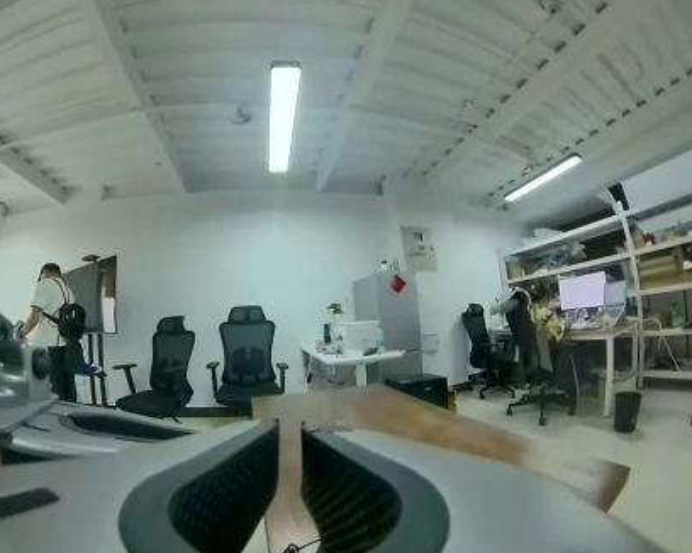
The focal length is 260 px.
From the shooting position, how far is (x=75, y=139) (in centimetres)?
143.5

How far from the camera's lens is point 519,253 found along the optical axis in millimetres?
3578

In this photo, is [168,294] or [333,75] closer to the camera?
[333,75]

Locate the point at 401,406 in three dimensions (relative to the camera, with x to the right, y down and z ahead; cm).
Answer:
(19.5, 42.2, 79.4)

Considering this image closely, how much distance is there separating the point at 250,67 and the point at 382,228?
2.280 meters

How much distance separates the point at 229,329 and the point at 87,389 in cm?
180.0

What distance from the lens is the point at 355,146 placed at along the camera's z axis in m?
2.650

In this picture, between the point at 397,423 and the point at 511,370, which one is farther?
the point at 511,370

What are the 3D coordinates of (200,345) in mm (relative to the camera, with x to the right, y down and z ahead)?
(-1492, 715, 2307)

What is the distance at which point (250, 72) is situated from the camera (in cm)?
151.9

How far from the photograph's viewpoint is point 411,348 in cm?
248.0

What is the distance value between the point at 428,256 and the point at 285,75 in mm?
2551

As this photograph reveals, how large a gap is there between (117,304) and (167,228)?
1.042m

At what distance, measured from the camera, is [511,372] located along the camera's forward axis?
2.932 metres

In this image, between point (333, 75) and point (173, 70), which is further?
point (333, 75)

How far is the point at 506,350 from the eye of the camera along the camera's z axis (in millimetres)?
3071

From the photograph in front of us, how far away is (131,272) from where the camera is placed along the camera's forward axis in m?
2.198
